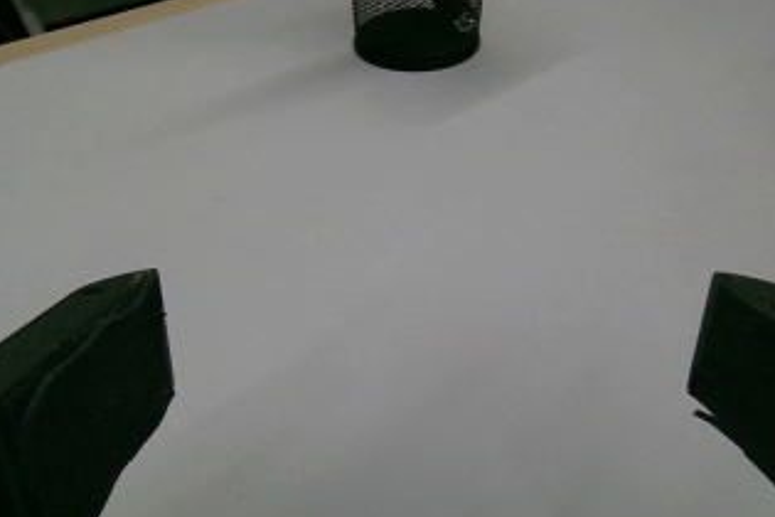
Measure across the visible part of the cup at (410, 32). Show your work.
Real span ≈ 7.6 cm
Edges: (355, 32), (478, 32)
Span in the image = 478 − 355 = 123 px
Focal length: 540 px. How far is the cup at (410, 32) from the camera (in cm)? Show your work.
Depth = focal length × real span ÷ span in the image = 540 × 7.6 ÷ 123 = 33.4 cm
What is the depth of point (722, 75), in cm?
31.8
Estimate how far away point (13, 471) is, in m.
0.058
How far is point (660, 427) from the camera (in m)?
0.166
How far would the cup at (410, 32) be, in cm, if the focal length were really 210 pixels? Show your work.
Depth = focal length × real span ÷ span in the image = 210 × 7.6 ÷ 123 = 13.0 cm
